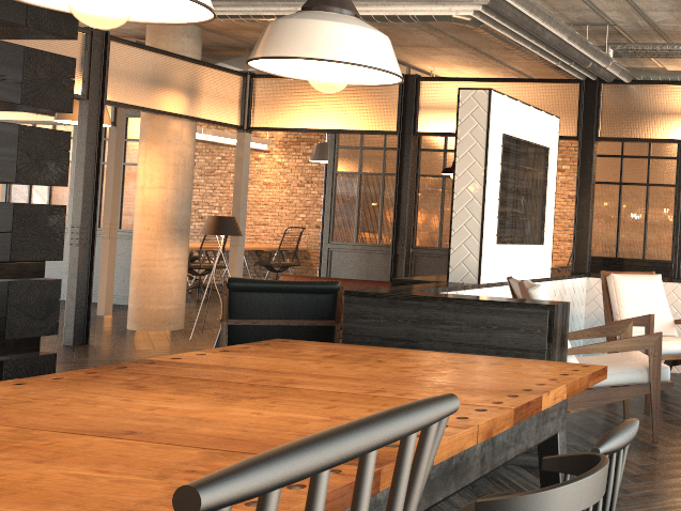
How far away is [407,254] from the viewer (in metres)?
9.66

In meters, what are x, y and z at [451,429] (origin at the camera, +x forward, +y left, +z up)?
(1.84, -0.21, -0.35)

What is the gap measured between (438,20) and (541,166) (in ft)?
4.44

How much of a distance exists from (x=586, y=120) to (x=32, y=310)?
203 inches

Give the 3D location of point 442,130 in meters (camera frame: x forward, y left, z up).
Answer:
(9.45, -0.98, 1.28)

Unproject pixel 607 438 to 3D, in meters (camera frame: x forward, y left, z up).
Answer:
(2.04, -0.59, -0.44)

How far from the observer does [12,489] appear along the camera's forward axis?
1535mm

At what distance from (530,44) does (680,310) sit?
2628 mm

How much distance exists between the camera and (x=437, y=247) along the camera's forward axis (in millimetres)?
10641

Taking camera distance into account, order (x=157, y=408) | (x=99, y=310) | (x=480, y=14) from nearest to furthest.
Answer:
1. (x=157, y=408)
2. (x=480, y=14)
3. (x=99, y=310)

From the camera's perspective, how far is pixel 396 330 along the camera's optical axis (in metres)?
4.91

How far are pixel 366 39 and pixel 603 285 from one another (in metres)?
5.01

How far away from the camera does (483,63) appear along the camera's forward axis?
410 inches

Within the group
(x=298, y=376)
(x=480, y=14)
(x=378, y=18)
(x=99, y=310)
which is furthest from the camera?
(x=99, y=310)

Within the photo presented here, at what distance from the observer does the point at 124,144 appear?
42.5 feet

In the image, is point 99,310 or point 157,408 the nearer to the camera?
point 157,408

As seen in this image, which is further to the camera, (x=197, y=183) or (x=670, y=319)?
(x=197, y=183)

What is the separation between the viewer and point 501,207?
6.17m

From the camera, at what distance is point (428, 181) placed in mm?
10720

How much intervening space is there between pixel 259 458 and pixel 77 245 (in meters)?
8.61

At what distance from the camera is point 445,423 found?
3.00ft

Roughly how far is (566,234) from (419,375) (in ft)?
38.0

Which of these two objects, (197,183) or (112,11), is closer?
(112,11)
